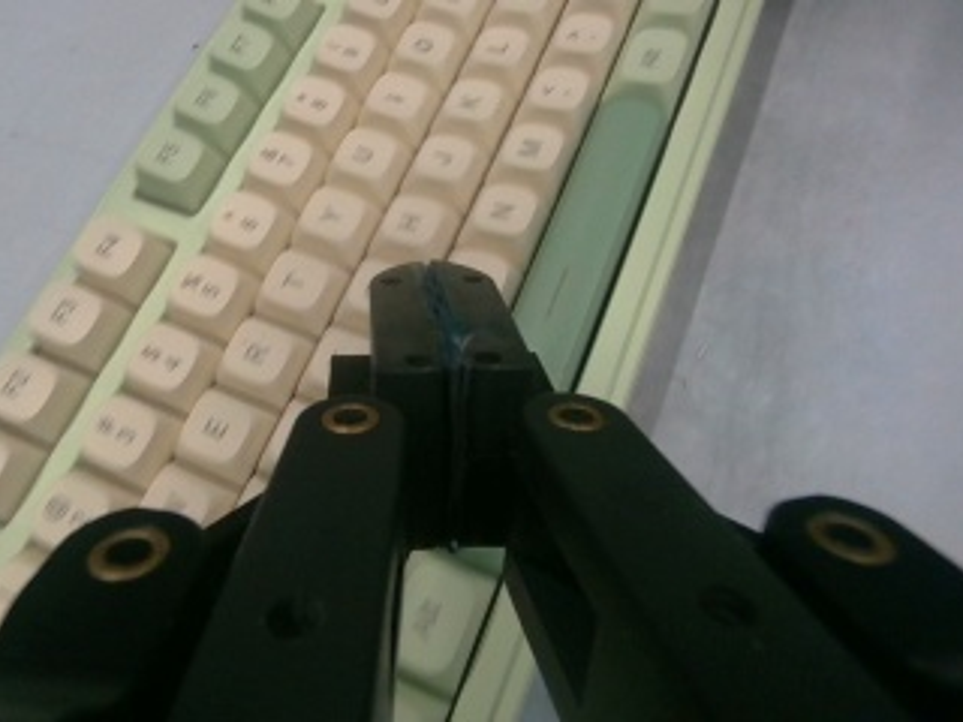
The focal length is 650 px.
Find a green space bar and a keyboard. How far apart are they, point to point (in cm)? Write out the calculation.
Green space bar: pixel (606, 188), depth ≈ 14.9 cm
Keyboard: pixel (383, 133), depth ≈ 16.2 cm
Difference across the image ≈ 5.4 cm
Depth difference = 16.2 − 14.9 = 1.3 cm
Straight-line distance = √(difference across the image² + depth difference²) = √(5.4² + 1.3²) = 5.6 cm
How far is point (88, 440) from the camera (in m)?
0.138
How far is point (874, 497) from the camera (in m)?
0.140
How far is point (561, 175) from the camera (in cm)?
15.5
